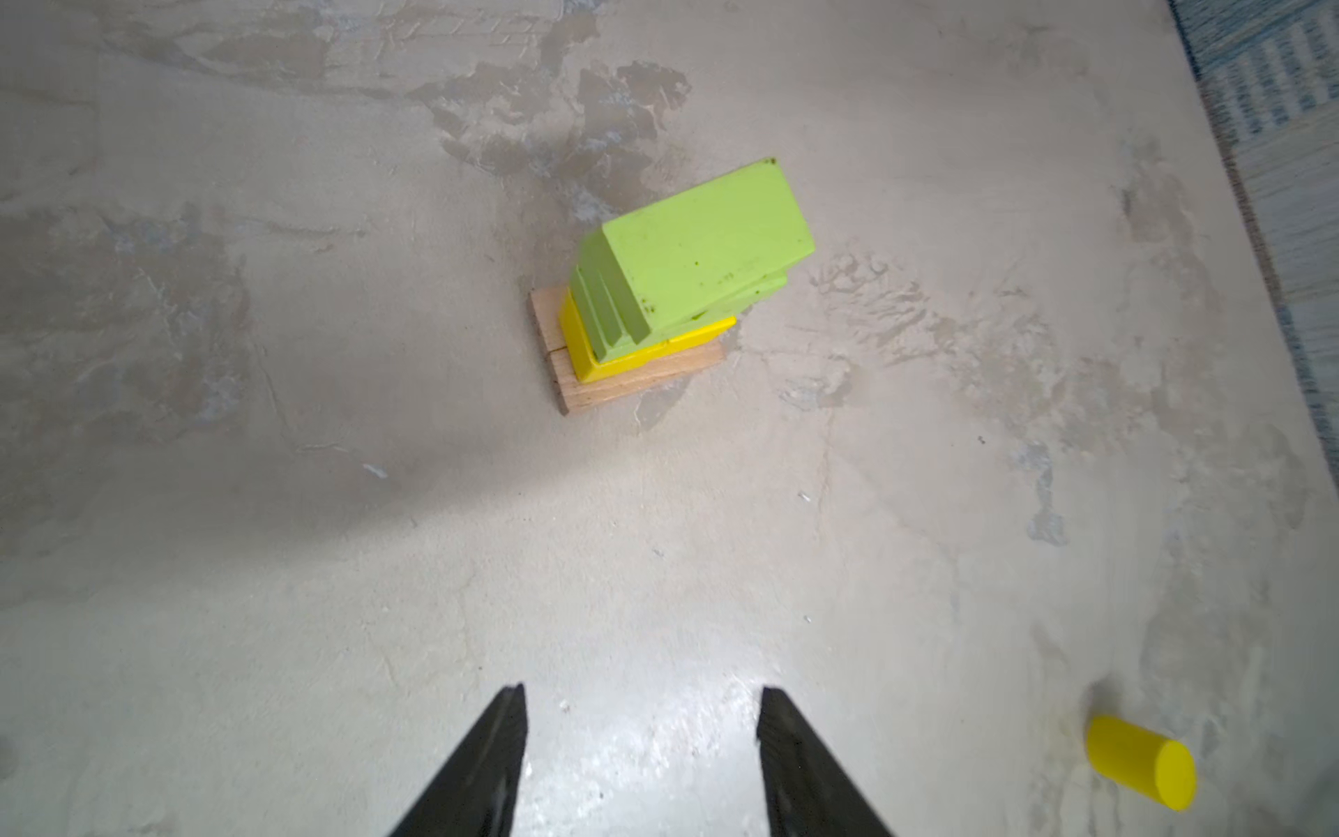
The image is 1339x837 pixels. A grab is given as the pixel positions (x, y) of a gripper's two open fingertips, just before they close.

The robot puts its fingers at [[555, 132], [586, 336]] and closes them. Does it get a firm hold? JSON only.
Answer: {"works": false, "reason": "finger_hits_object"}

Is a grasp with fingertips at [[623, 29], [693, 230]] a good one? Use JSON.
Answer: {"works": false, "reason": "finger_hits_object"}

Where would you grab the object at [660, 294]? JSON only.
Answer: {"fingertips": [[633, 181], [706, 394]]}

